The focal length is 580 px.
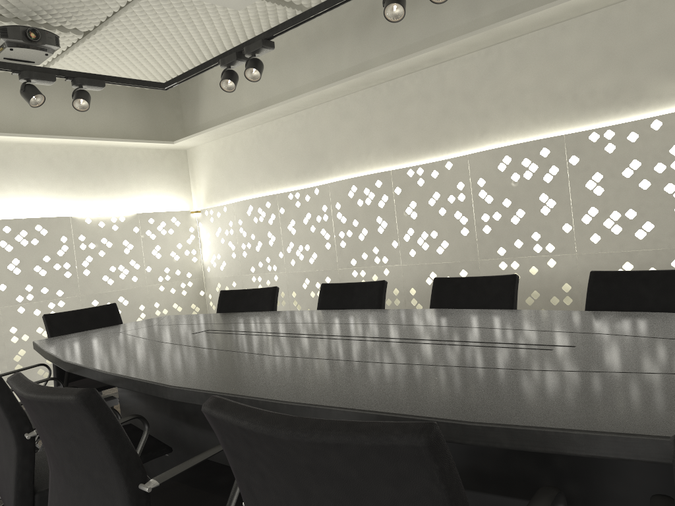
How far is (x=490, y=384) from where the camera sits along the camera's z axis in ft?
3.89

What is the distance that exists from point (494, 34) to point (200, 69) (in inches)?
67.2

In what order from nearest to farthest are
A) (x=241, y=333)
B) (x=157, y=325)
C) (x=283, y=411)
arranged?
(x=283, y=411) < (x=241, y=333) < (x=157, y=325)

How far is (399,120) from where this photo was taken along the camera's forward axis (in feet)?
13.1

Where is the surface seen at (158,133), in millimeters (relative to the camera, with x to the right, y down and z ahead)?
(-1696, -1134, 5538)

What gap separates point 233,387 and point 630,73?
265cm

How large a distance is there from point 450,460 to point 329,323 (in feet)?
5.29

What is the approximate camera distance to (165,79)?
16.3ft

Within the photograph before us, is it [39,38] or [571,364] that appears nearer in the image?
[571,364]

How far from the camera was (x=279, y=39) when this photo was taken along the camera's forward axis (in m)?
4.71

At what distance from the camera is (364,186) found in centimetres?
413

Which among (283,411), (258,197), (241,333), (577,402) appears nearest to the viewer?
(577,402)

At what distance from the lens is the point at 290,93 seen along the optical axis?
4.68m

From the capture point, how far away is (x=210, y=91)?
5.39 metres

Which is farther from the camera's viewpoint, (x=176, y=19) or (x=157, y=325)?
(x=176, y=19)

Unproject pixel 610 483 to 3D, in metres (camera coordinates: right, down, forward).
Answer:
(0.54, 0.45, 1.15)

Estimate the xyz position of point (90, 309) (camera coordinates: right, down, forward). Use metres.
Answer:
(-1.42, 0.33, 3.36)

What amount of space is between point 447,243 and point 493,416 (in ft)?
9.45

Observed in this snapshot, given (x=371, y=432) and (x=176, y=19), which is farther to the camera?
(x=176, y=19)

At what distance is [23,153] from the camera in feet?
15.3

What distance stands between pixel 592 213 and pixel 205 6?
8.48 ft

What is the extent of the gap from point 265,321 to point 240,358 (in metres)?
0.80

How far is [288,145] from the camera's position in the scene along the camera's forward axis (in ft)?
15.6
